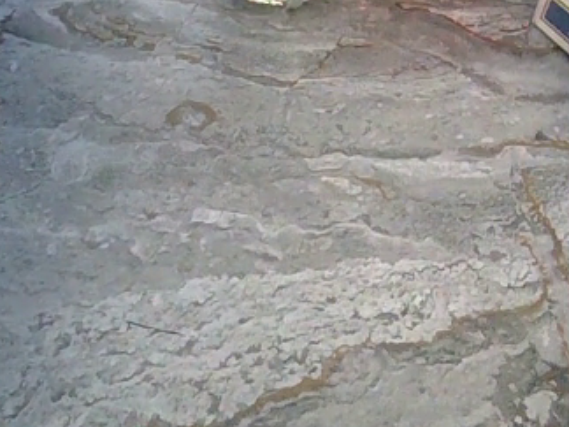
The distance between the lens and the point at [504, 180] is 19.1 cm.
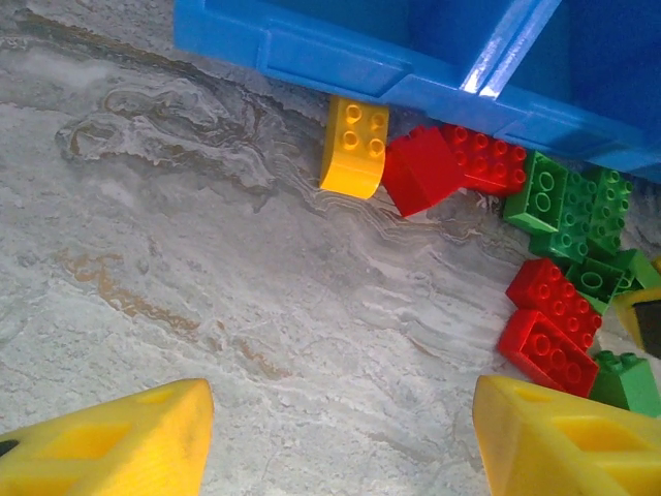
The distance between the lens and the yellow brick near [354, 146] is 22.3 cm.
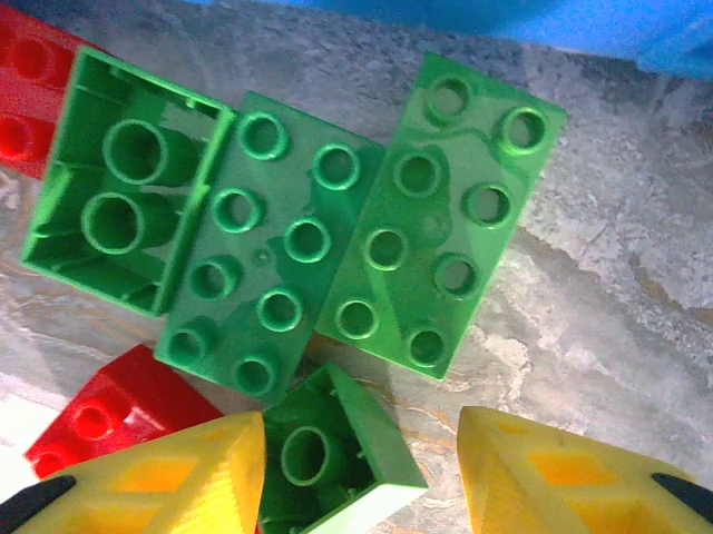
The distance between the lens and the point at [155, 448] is 7.3 cm.
